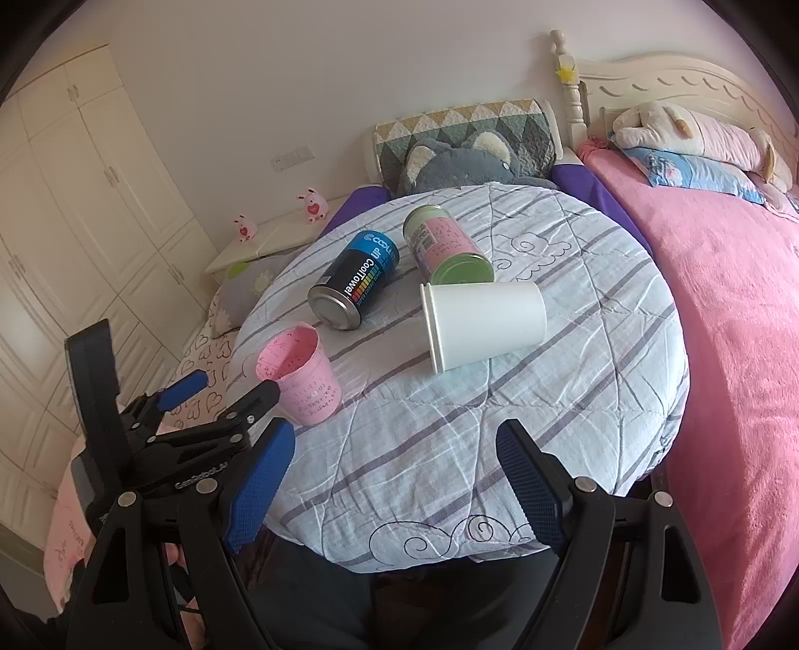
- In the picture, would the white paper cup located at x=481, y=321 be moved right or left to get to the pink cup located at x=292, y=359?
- left
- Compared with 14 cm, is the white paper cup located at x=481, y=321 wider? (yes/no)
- no
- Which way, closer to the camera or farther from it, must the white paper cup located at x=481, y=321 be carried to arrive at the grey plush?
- farther
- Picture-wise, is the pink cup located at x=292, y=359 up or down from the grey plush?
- down
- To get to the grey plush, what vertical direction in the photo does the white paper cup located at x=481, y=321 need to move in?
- up
